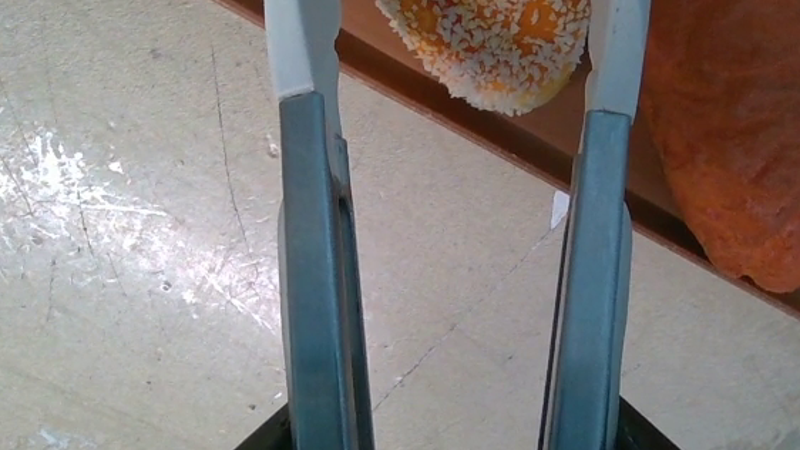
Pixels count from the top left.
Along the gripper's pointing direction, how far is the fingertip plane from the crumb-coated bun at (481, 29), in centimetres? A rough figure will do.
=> 7 centimetres
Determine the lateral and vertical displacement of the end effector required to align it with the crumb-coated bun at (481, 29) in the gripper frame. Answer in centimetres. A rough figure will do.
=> Right by 1 centimetre, up by 5 centimetres
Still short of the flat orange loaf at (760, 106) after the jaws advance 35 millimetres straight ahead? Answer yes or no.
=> Yes
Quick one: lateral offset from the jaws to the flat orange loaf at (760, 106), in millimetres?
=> Right by 76 millimetres
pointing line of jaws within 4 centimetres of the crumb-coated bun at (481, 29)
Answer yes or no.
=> No
